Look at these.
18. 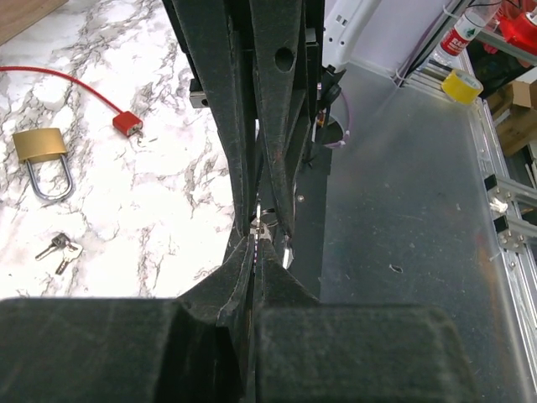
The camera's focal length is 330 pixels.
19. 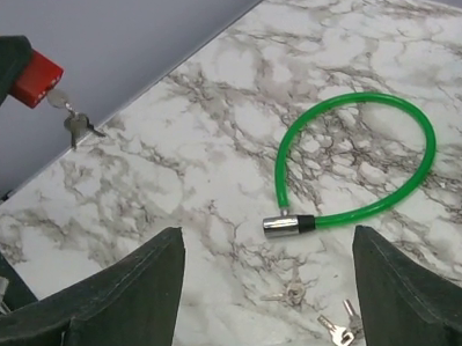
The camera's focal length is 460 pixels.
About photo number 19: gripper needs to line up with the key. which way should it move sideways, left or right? right
